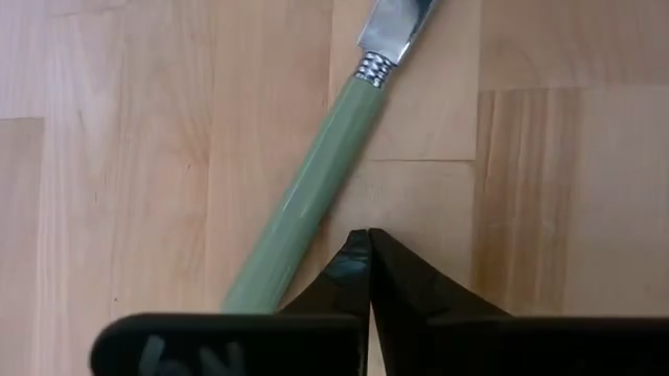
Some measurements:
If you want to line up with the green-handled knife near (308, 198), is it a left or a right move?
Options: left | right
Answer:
left
